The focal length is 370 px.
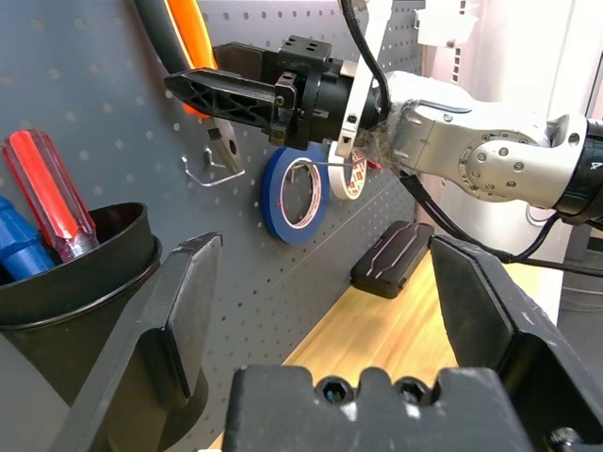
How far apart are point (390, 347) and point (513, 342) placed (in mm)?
442

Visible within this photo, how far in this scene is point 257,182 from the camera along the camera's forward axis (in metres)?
0.378

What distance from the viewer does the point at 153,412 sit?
0.083 metres

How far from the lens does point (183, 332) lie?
3.60 inches

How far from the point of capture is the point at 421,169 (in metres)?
0.238

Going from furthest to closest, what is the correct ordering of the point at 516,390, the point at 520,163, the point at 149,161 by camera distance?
the point at 149,161 → the point at 520,163 → the point at 516,390

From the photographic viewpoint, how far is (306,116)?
0.764ft

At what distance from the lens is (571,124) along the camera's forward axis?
204mm

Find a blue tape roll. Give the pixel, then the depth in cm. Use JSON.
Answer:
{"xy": [294, 193], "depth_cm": 43.1}

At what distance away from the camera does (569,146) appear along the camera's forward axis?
0.667 ft

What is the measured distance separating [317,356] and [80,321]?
1.245 ft

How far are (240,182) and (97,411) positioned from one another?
30.5 cm

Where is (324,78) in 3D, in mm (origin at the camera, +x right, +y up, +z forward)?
(16, 91, 230)

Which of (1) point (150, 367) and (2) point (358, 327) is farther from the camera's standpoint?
(2) point (358, 327)

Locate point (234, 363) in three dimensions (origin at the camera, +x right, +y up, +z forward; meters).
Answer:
(-0.070, -0.152, 0.401)

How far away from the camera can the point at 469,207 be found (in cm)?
98.7

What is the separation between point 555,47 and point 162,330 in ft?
3.331

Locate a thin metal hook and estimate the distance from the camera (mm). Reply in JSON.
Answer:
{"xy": [212, 164], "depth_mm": 324}

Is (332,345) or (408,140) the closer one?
(408,140)
